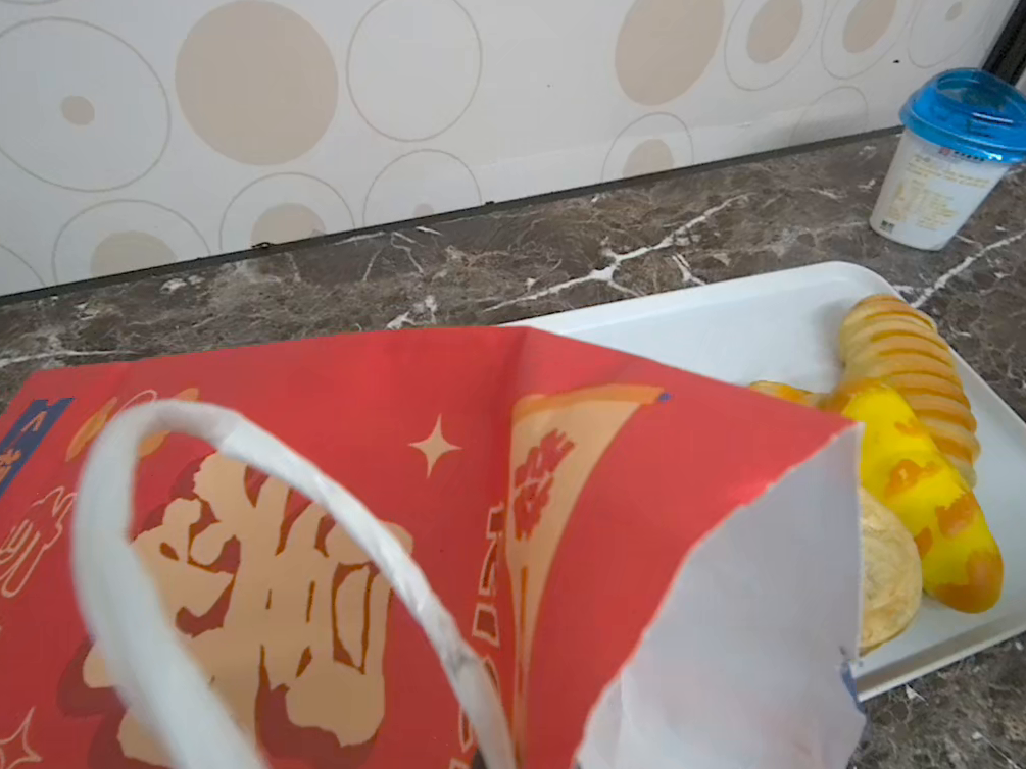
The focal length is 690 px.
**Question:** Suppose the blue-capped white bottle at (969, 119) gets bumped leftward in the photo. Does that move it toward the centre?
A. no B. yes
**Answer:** B

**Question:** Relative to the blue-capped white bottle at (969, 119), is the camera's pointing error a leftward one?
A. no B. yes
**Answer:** B

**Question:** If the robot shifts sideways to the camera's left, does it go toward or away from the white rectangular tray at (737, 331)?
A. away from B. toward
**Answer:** A

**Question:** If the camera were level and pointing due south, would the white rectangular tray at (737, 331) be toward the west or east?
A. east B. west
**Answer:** B

